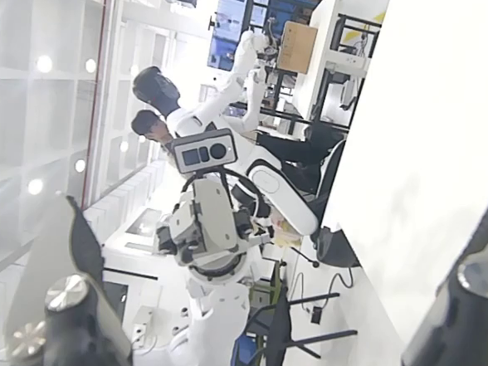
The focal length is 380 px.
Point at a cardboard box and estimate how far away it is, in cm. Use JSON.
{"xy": [296, 45], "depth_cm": 182.8}
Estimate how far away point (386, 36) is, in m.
0.615
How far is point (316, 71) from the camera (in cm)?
161.2
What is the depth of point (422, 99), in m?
0.435
